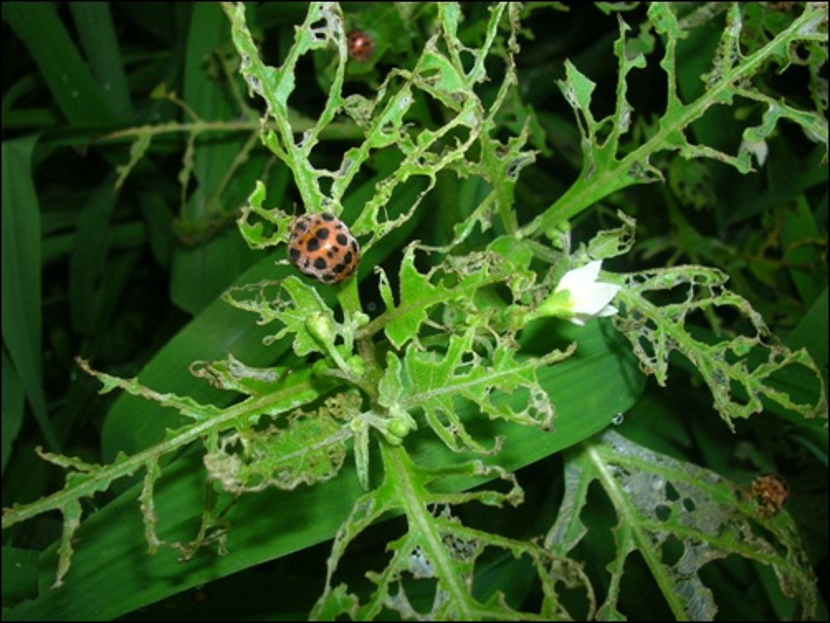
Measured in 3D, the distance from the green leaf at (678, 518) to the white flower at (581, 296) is 2.9 cm.
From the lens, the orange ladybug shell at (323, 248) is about 12.0 cm away.
